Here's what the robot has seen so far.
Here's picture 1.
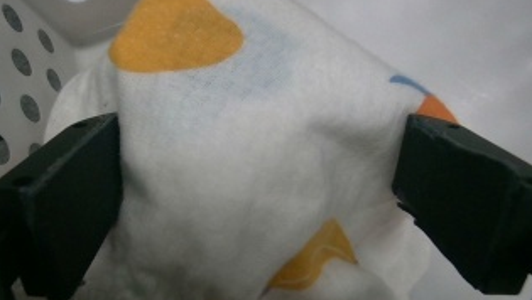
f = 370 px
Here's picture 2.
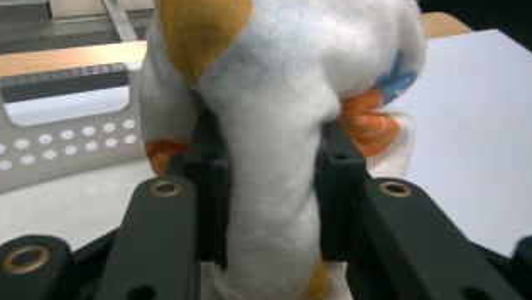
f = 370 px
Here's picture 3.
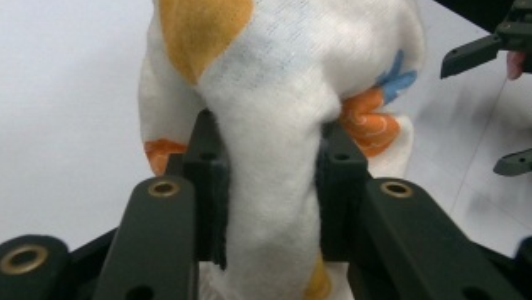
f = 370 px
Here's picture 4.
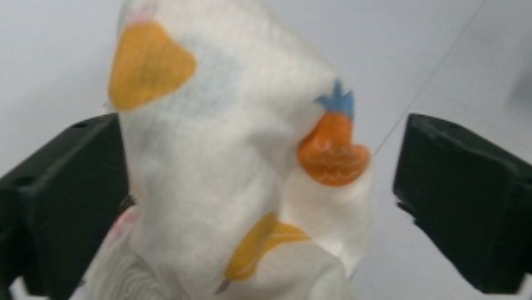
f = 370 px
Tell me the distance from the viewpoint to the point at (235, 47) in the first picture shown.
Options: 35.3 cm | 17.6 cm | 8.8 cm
8.8 cm
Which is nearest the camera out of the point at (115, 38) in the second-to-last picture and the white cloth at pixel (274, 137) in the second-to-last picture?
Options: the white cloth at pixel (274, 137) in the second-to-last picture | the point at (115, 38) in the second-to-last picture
the white cloth at pixel (274, 137) in the second-to-last picture
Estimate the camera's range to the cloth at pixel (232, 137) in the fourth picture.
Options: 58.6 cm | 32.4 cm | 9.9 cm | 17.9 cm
9.9 cm
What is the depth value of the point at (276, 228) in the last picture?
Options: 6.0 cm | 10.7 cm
10.7 cm
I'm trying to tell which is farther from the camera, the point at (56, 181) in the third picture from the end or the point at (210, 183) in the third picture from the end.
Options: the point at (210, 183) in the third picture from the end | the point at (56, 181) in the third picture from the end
the point at (56, 181) in the third picture from the end
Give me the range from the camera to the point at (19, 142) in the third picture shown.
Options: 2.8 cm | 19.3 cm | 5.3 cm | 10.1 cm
19.3 cm
